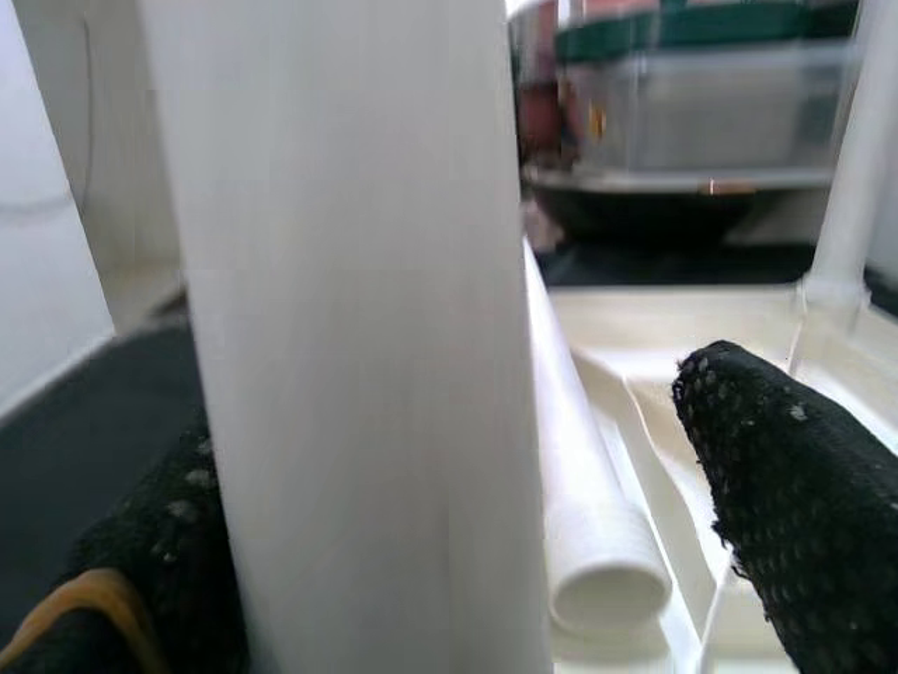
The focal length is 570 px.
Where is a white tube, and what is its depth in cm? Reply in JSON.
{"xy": [338, 134], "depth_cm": 5.3}
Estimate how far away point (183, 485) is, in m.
0.06
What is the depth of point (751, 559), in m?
0.08
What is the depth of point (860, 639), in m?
0.06
